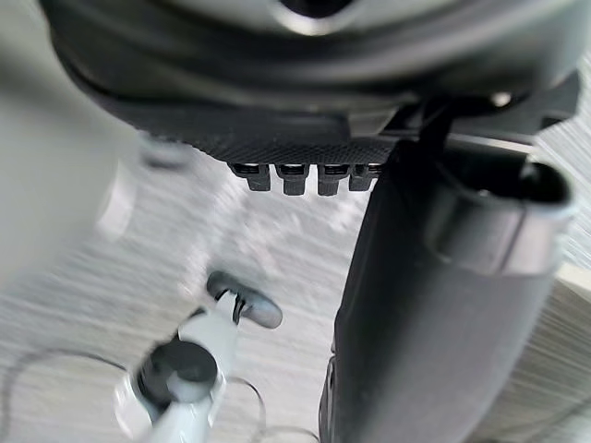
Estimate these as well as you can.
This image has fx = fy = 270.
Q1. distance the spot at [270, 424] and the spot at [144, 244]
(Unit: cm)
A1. 65.0

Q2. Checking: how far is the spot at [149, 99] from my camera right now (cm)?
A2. 4.6

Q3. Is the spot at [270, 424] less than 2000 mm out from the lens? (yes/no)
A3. Yes.

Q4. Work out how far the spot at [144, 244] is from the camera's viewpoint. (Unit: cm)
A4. 57.9

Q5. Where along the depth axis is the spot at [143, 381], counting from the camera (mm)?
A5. 333

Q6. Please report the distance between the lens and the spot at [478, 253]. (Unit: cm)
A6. 4.0

